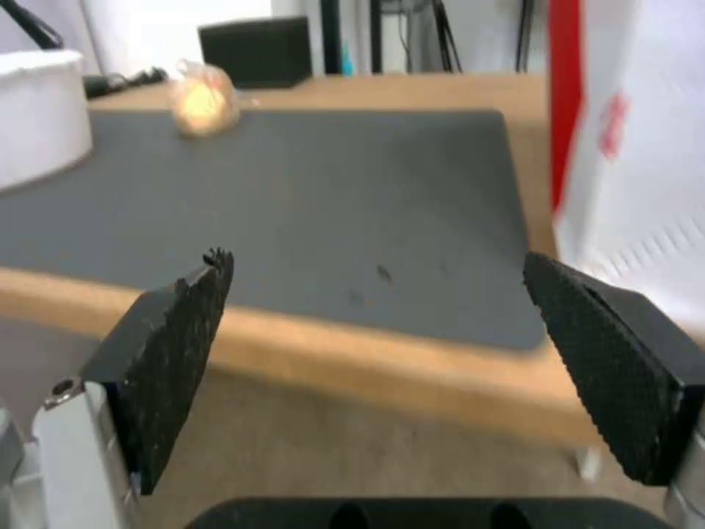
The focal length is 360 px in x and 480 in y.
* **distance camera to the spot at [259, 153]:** 0.47 m
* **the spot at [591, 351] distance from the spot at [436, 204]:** 0.25 m
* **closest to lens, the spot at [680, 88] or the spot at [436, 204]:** the spot at [680, 88]
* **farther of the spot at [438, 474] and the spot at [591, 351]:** the spot at [438, 474]
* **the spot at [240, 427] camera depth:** 1.17 m
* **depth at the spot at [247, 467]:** 1.08 m
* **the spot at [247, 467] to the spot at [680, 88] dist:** 1.15 m
